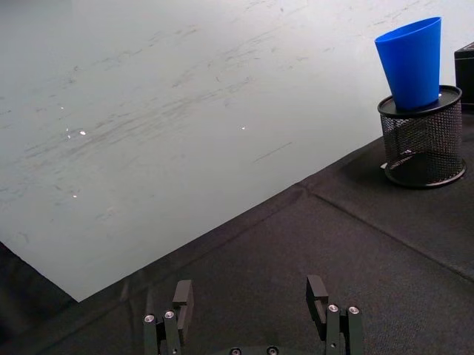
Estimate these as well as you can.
Depth estimate for the blue tumbler, please. (Unit: meters)
0.294 metres
I'd like the real length of the blue tumbler, please. (Unit: meters)
0.094 metres
